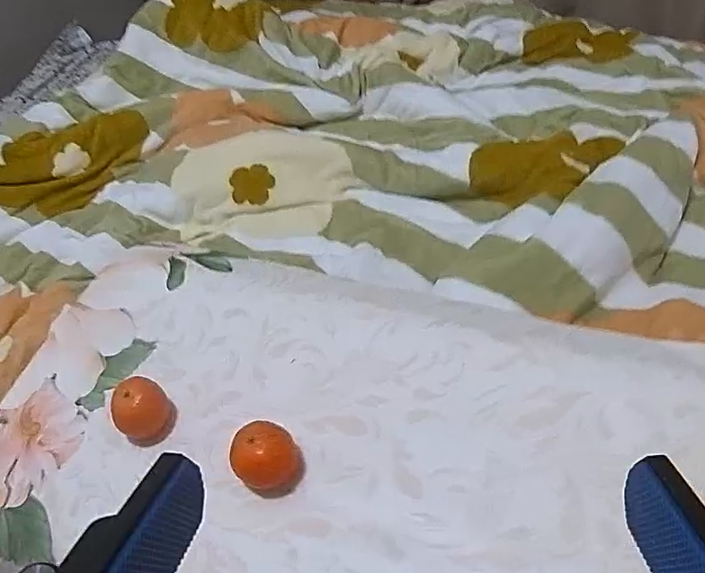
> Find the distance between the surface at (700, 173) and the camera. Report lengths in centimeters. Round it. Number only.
64
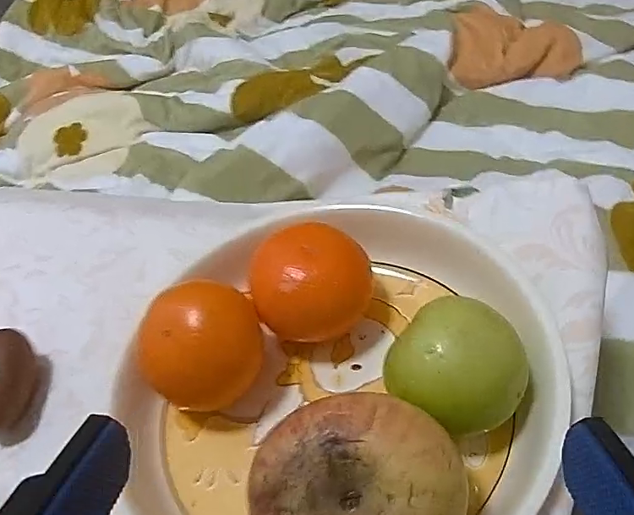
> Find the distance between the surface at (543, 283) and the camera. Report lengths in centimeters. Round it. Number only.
24
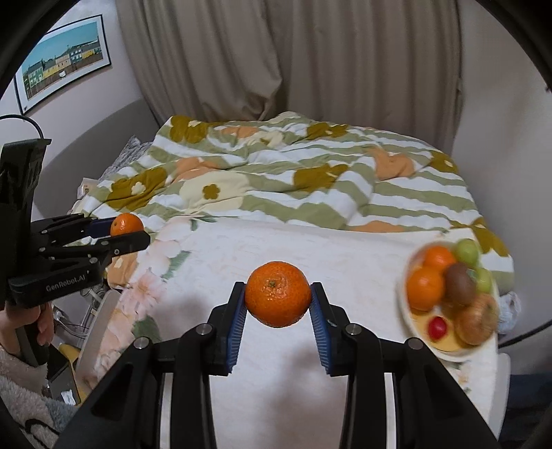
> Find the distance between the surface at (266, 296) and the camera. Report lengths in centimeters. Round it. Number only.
10
